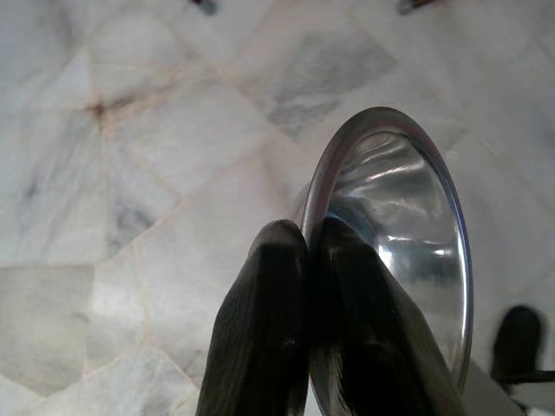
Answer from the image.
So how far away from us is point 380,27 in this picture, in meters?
0.75 m from the camera.
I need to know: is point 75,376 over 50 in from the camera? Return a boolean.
false
